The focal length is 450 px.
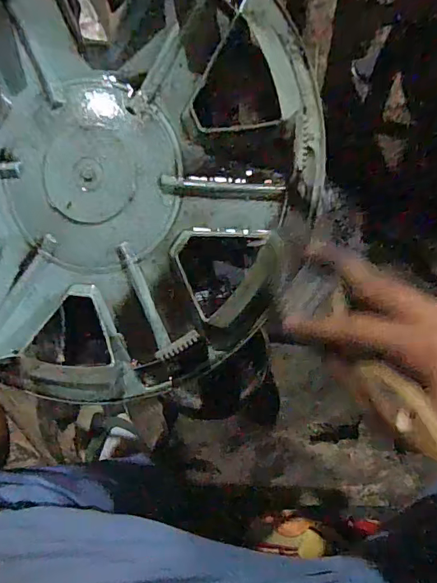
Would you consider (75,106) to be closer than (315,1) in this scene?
Yes

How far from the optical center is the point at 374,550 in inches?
14.25

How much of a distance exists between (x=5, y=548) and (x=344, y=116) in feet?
2.787

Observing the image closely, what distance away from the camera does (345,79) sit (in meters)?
0.870

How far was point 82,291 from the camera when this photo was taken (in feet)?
1.245

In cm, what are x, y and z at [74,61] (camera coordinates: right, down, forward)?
(-11.5, -16.9, 40.7)

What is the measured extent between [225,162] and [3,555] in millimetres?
360

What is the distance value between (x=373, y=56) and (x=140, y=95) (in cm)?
56.6

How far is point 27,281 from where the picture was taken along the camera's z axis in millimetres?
388

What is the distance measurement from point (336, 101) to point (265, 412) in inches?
21.63

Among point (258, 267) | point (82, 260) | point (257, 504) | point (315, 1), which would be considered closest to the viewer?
point (258, 267)

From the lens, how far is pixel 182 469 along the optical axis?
72.8 cm

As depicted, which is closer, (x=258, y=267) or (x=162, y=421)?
(x=258, y=267)

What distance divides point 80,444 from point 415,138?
754 mm

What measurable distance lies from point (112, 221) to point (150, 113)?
86 millimetres

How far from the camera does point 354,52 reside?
84.5cm

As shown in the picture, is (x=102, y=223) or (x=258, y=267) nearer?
(x=258, y=267)

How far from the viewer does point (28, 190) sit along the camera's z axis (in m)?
0.392

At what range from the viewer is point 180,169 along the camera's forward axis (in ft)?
1.293

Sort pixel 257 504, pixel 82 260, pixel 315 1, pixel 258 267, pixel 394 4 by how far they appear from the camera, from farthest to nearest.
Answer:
pixel 315 1, pixel 394 4, pixel 257 504, pixel 82 260, pixel 258 267

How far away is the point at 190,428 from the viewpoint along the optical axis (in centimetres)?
75.3

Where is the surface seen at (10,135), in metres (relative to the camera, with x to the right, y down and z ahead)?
(-0.169, -0.116, 0.400)

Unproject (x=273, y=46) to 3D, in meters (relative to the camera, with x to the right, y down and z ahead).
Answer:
(0.037, -0.161, 0.370)
